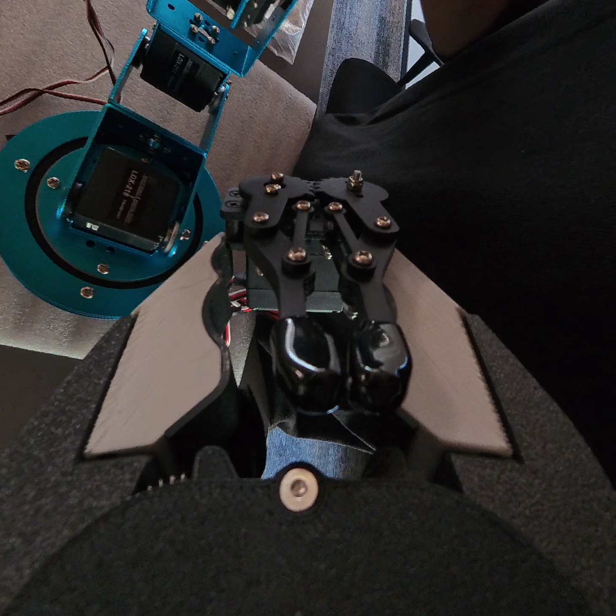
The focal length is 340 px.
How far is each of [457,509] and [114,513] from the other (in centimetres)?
4.9

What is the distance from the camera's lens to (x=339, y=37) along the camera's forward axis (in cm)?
178.0

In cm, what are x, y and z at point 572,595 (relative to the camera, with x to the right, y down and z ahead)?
(3.2, 3.4, 4.7)

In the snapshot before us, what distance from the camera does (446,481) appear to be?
67 millimetres

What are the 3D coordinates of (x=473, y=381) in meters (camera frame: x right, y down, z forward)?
(0.035, 0.015, 0.076)

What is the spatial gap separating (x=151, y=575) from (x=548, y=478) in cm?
6.2

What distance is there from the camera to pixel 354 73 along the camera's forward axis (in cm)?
122.6

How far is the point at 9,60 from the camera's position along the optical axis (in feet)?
0.692

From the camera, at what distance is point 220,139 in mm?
297

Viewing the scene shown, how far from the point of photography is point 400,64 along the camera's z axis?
2076 mm

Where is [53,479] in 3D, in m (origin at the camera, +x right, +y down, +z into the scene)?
(-0.042, 0.027, 0.060)

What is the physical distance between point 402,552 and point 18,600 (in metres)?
0.048

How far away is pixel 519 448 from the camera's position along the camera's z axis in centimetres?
6.5

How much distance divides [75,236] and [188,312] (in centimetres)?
13.1

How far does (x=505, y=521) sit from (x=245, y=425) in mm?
276

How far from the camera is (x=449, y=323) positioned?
0.090 m

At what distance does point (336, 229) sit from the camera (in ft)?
0.346

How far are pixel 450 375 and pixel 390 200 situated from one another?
0.193m
